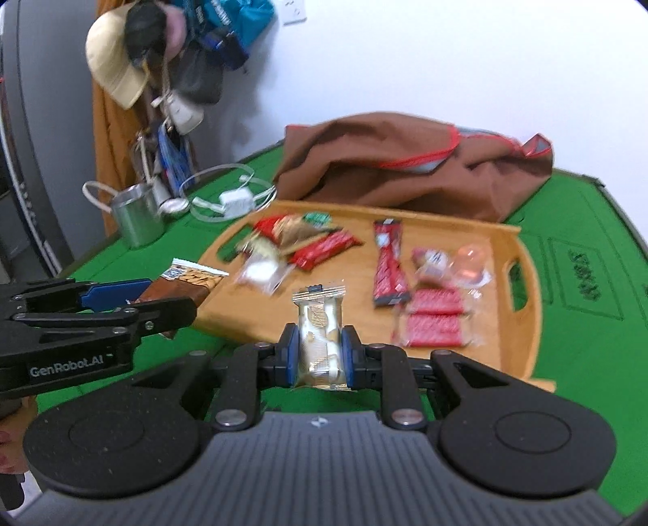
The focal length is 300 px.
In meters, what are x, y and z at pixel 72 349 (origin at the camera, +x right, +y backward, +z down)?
(-0.094, -0.082, 0.035)

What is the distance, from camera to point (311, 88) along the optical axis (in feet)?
2.785

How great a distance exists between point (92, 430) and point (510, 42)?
91.1cm

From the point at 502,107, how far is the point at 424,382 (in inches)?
32.19

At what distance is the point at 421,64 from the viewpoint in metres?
0.658

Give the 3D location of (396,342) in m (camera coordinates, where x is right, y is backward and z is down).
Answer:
(0.066, -0.243, 0.072)

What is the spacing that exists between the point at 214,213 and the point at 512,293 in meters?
0.500

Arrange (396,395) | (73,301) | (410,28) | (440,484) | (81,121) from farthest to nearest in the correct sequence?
(81,121) → (410,28) → (73,301) → (396,395) → (440,484)

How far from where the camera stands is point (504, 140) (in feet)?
1.432

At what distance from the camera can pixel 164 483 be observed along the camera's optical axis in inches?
1.38

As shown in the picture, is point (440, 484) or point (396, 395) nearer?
point (440, 484)

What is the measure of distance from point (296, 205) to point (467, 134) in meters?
0.355

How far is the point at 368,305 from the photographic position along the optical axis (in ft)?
0.949

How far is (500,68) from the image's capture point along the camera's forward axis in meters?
0.556

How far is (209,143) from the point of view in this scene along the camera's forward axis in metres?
1.179

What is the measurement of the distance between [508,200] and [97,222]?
1.392 meters

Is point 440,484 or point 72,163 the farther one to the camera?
point 72,163

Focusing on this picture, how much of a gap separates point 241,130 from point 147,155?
1.276 feet

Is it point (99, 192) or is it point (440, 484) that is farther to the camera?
point (99, 192)

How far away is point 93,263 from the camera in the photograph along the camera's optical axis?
0.443 meters

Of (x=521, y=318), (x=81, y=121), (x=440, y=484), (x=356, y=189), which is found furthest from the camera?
(x=81, y=121)

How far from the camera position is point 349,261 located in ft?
1.155

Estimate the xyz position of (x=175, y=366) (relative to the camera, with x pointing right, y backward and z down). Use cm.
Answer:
(-4.2, -7.8, 3.2)
